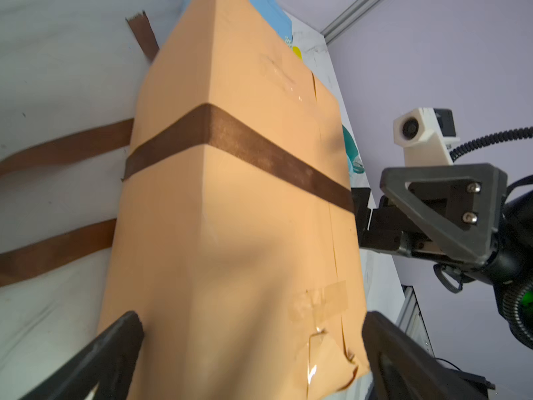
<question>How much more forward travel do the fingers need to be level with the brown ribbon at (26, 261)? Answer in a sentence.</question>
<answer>Along the gripper's pointing direction, the brown ribbon at (26, 261) lies ahead of the fingertips by 0.053m.</answer>
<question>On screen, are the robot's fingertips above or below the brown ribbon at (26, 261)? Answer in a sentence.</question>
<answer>In the image, the robot's fingertips are below the brown ribbon at (26, 261).</answer>
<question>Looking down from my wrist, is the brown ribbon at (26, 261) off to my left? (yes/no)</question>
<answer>yes</answer>
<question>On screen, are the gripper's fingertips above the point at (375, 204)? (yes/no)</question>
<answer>No.</answer>
